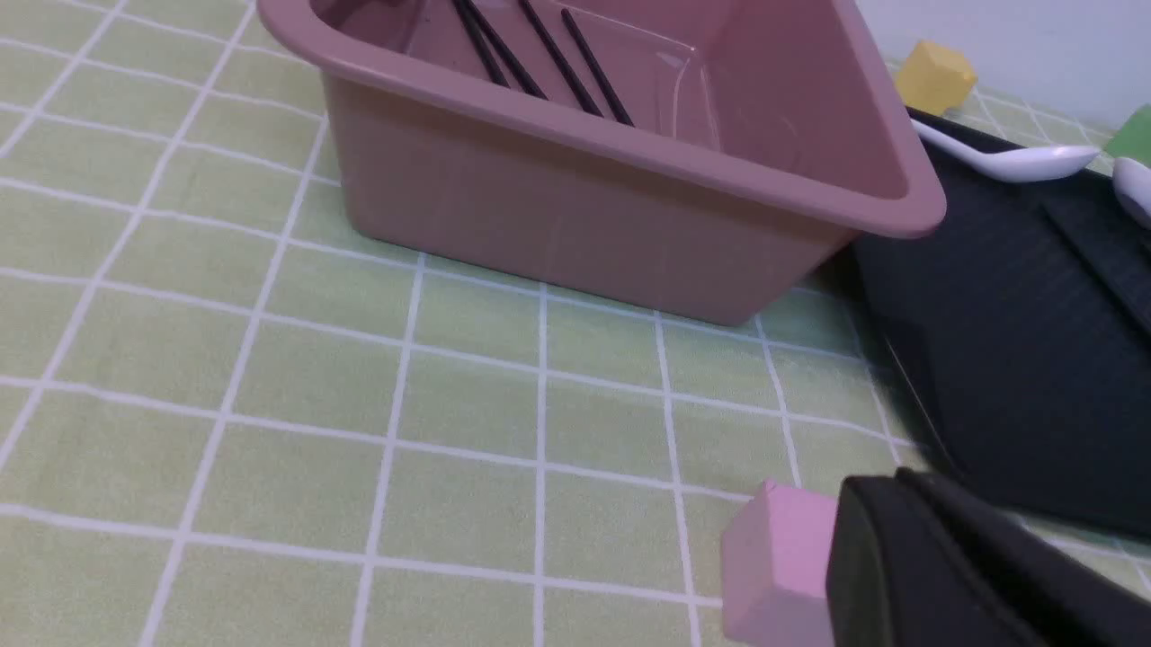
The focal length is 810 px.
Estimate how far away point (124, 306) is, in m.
0.25
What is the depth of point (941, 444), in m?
0.31
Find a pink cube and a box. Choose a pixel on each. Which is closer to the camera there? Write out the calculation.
Pink cube: pixel (772, 566), depth ≈ 22.6 cm
Box: pixel (575, 207), depth ≈ 27.5 cm
Compare the depths: 22.6 < 27.5
Closer to the camera: pink cube
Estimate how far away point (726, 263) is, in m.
0.30
